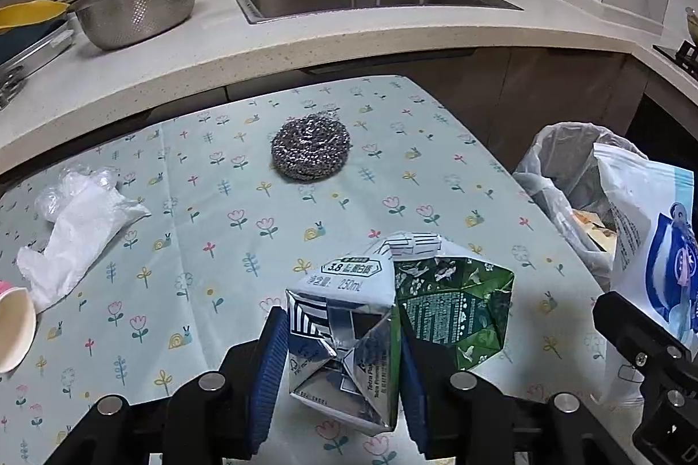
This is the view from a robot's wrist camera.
Check this for me: is the steel scourer wider than 10 centimeters?
[A] Yes
[B] No
Answer: [B]
Tell me whether the white plastic glove is left or right of the bin at (557, 171) in the image.
[A] right
[B] left
Answer: [B]
Judging by depth from the camera, is the colander closer or farther than the white plastic glove?
[A] closer
[B] farther
Answer: [B]
To reach the steel scourer, does the colander need to go left or right, judging by the image?
[A] right
[B] left
Answer: [A]
Vertical direction only, in the image: which way is the bin at (557, 171) from the colander, up or down?
[A] down
[B] up
Answer: [A]
The bin at (557, 171) is staying where it is; to get the white plastic glove there, must it go farther from the camera or closer to it?
[A] closer
[B] farther
Answer: [B]
Which direction on screen, down or up, brings the steel scourer to the colander?
[A] up
[B] down
Answer: [A]
If you start at the colander and move toward the white plastic glove in the picture, do you go down or up?
[A] up
[B] down
Answer: [B]
